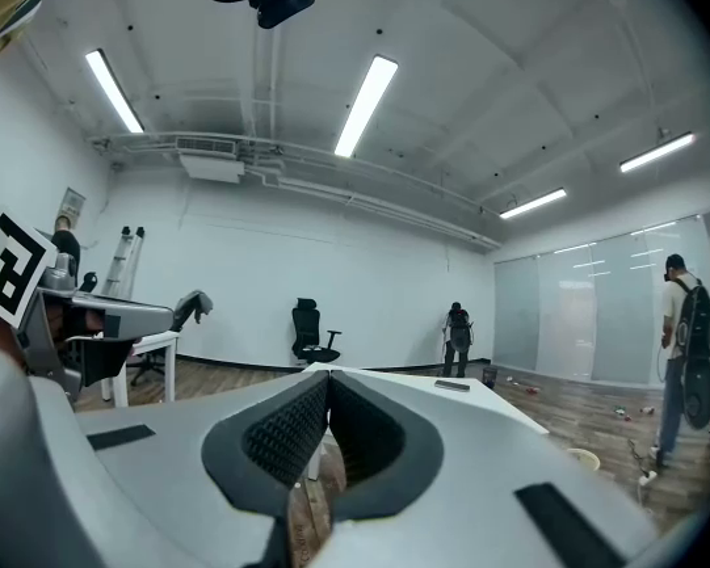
What depth does the camera see the surface at <436, 374> at? 11 feet
the surface at <412, 319> or the surface at <372, 160> nearer to camera the surface at <372, 160>
Please tell me the depth of the surface at <437, 162> as seen from the camera. 9 feet
Which of the two, the surface at <337, 91> or the surface at <368, 265>, is further from the camera? the surface at <368, 265>
Estimate depth: the surface at <328, 341>. 10 feet
